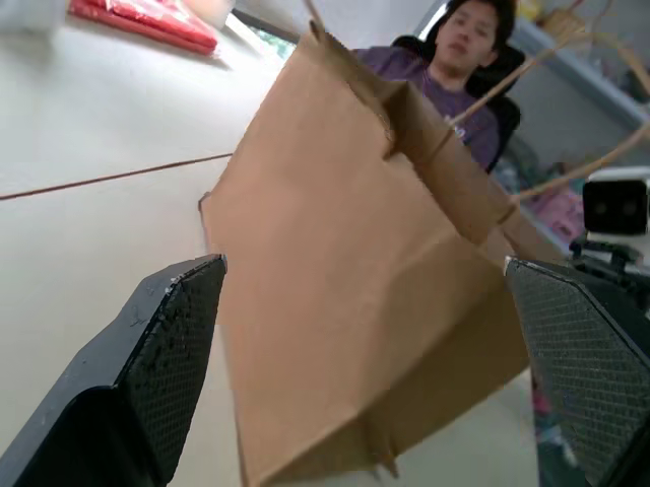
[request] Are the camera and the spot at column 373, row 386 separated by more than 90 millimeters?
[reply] yes
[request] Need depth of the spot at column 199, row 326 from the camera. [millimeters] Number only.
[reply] 83
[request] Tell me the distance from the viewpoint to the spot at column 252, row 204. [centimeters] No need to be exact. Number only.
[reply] 24
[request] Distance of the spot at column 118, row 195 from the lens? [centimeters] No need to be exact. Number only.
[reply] 26
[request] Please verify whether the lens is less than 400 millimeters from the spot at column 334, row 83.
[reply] yes
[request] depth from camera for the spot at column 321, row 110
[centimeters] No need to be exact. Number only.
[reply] 20
